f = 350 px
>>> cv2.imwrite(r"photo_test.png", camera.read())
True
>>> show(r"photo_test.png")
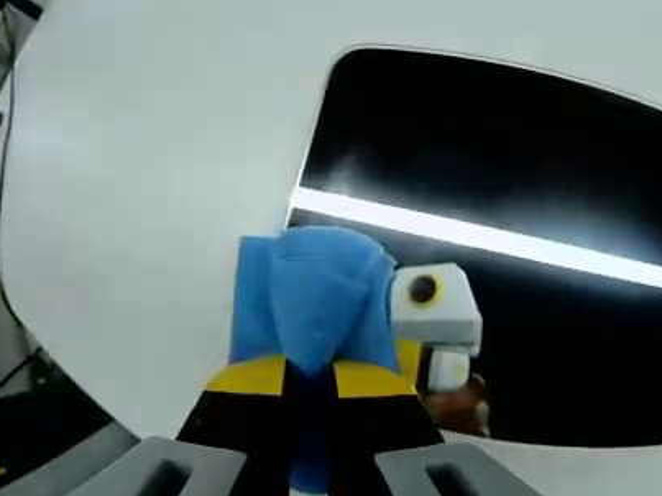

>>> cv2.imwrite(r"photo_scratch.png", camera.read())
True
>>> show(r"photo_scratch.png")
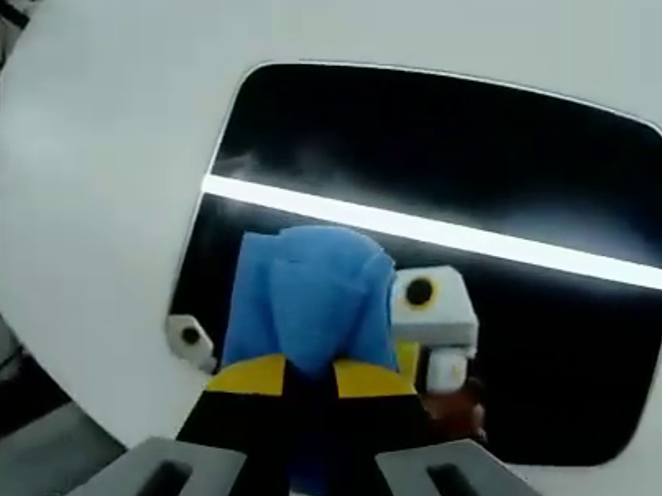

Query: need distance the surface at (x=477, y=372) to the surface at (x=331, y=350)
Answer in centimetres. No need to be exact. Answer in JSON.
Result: {"answer_cm": 6}
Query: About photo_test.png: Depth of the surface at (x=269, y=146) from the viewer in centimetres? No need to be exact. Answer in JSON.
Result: {"answer_cm": 16}
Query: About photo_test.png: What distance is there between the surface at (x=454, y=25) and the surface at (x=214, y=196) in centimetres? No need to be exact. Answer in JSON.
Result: {"answer_cm": 15}
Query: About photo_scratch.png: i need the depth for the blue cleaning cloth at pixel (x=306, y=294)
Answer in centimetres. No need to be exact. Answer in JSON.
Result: {"answer_cm": 11}
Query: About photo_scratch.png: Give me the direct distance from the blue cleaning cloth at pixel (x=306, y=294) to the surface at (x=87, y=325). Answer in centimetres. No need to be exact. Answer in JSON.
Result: {"answer_cm": 17}
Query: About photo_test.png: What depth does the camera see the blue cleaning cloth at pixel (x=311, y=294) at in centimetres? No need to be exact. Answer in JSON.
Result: {"answer_cm": 10}
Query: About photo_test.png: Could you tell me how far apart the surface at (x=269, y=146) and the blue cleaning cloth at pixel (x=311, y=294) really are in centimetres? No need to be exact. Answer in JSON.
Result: {"answer_cm": 9}
